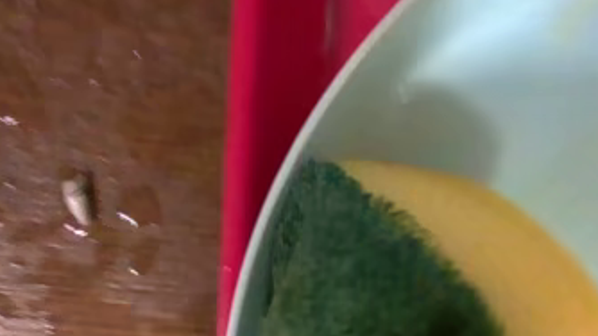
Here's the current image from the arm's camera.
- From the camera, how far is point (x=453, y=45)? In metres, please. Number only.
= 0.10
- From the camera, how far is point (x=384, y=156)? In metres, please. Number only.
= 0.10
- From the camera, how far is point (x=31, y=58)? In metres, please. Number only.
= 0.12
